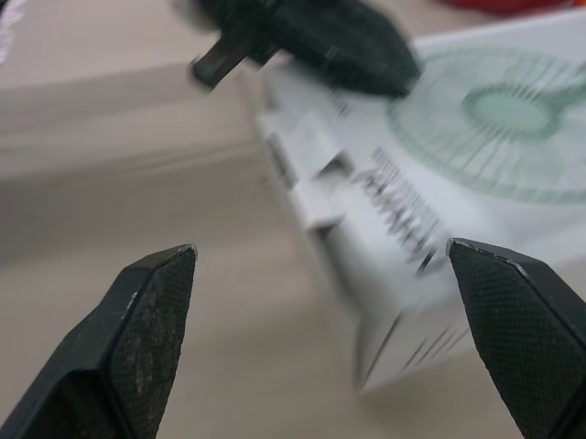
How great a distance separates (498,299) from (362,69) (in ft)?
0.385

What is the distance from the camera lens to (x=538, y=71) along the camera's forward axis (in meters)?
0.181

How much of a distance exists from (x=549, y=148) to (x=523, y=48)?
0.280 ft

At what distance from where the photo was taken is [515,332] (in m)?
0.071

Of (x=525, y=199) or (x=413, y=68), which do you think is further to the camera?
(x=413, y=68)

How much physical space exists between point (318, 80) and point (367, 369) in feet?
0.449

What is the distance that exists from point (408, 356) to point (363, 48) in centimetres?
13.4

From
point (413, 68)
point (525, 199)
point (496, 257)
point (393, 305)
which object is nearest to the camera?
point (496, 257)

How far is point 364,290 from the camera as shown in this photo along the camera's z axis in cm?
12.4

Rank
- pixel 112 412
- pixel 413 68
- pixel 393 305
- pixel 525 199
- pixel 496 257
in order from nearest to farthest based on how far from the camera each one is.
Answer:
1. pixel 112 412
2. pixel 496 257
3. pixel 393 305
4. pixel 525 199
5. pixel 413 68

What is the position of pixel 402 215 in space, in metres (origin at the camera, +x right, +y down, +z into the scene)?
(0.039, -0.002, 0.129)

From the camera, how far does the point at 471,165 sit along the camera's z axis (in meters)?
0.144

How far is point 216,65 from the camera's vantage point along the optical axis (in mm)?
165

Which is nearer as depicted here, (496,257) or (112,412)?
(112,412)

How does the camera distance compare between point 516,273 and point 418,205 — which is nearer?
point 516,273

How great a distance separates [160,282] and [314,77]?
0.143m

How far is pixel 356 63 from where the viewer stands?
157mm

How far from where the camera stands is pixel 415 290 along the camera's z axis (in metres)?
0.109

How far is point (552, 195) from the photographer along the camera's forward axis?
5.14 inches

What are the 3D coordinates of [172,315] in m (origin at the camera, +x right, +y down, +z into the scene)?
(-0.028, 0.022, 0.081)

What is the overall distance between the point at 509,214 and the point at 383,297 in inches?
2.25

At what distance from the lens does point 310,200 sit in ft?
0.444

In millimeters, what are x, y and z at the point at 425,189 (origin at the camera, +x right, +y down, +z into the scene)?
(50, -12, 137)
